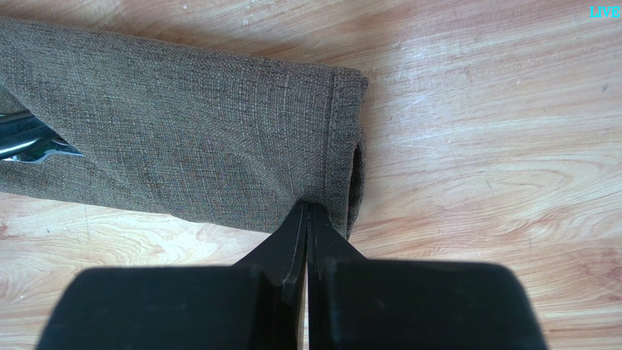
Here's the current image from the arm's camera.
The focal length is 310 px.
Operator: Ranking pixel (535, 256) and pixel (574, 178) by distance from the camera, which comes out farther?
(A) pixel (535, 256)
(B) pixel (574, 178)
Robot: A
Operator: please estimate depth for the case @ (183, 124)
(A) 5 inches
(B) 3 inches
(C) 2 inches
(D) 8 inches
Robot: A
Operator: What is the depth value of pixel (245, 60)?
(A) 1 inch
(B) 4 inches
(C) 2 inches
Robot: B
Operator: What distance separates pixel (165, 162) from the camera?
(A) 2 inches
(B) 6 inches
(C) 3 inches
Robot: B
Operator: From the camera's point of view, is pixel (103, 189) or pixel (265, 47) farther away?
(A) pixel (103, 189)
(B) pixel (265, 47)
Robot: A
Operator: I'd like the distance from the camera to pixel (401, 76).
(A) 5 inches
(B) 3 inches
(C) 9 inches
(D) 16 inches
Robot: A
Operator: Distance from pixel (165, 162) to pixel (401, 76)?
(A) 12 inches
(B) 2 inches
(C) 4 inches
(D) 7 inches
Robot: C
